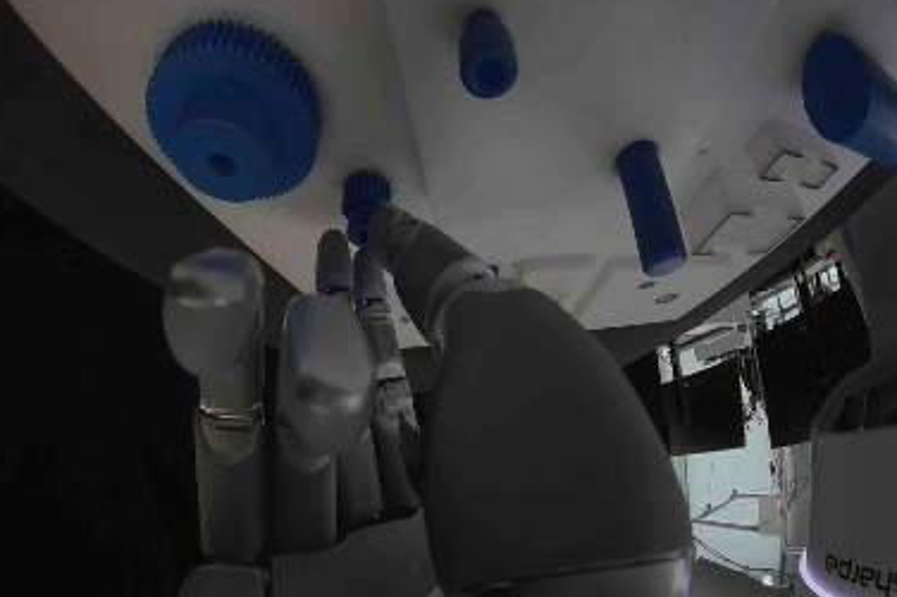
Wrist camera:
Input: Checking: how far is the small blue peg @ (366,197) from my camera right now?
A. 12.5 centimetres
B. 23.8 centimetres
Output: A.
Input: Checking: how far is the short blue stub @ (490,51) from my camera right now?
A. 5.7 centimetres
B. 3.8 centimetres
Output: A.
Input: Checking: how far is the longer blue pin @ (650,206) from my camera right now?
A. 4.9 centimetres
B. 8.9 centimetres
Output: B.
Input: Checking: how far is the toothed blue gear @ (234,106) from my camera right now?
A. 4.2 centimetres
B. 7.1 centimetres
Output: B.
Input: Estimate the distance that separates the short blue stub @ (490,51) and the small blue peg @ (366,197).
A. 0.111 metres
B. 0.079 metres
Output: B.
